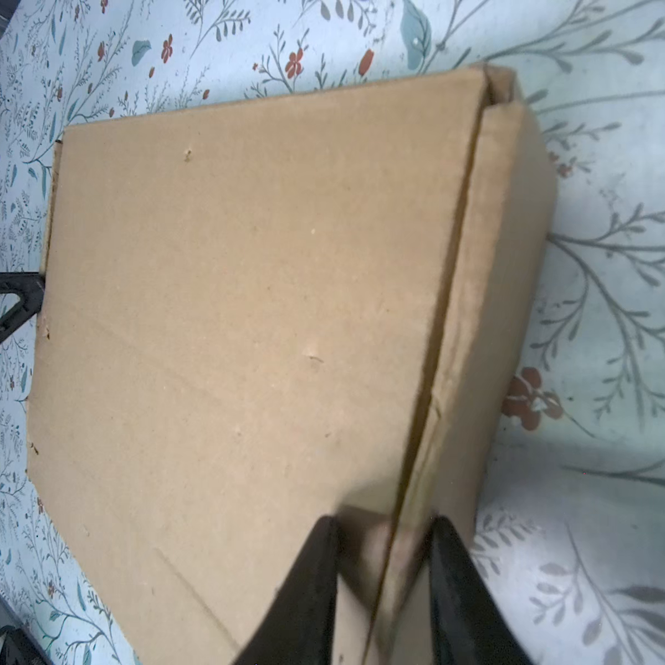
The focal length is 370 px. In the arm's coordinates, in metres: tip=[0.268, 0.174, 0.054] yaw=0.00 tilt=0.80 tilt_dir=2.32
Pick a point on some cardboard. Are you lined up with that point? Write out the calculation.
Cardboard: pixel (295, 252)
Going straight down, the gripper lands at: (380, 536)
Gap right in the picture ≈ -0.024 m
Gap up in the picture ≈ 0.071 m
Picture right, in the arm's axes = (cos(yaw), sin(yaw)) = (cos(0.00), sin(0.00)) = (1.000, 0.000)
Picture up, in the arm's axes = (-sin(yaw), cos(yaw)) = (0.000, 1.000)
Move = gap right · picture right + gap up · picture up = -0.024 · (1.000, 0.000) + 0.071 · (0.000, 1.000) = (-0.024, 0.071) m
Target = tip + move = (0.268, 0.174) + (-0.024, 0.071) = (0.244, 0.245) m
Length of the move = √((-0.024)² + 0.071²) = 0.075 m
Lined up (within 0.02 m)? 0.075 ≥ 0.02, so no
